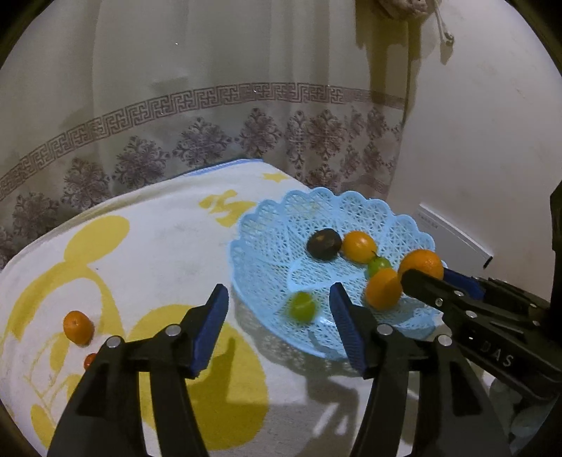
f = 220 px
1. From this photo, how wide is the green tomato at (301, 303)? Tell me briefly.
23mm, roughly.
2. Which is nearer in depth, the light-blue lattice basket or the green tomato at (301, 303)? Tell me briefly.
The closer one is the green tomato.
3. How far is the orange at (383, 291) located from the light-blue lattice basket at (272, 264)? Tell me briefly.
Roughly 118mm in a straight line.
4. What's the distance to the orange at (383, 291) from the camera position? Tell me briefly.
181mm.
